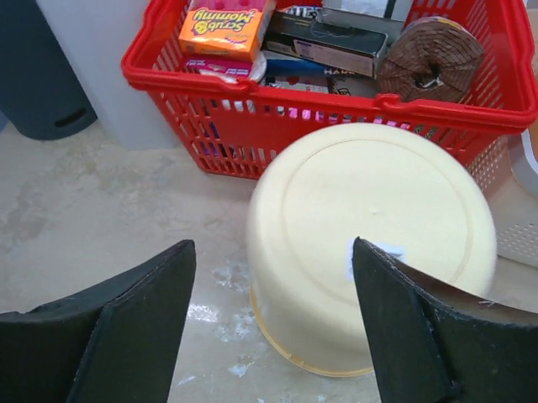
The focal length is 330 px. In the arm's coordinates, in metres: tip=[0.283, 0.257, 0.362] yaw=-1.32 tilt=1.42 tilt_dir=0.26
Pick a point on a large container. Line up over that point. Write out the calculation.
Large container: pixel (370, 189)
Where the gripper would land: (284, 307)
Offset right in the picture ~ 0.072 m
Offset up in the picture ~ 0.089 m
Picture right, in the arm's axes = (cos(yaw), sin(yaw)) = (cos(-1.32), sin(-1.32)) = (0.248, -0.969)
Picture up, in the arm's axes = (-sin(yaw), cos(yaw)) = (0.969, 0.248)
Move = offset right * picture right + offset up * picture up = 0.072 * (0.248, -0.969) + 0.089 * (0.969, 0.248) = (0.104, -0.048) m
Target = tip + move = (0.283, 0.257) + (0.104, -0.048) = (0.387, 0.209) m
Length of the move = sqrt(0.104**2 + (-0.048)**2) = 0.115 m
Lined up already (within 0.02 m)? 0.115 >= 0.02, so no
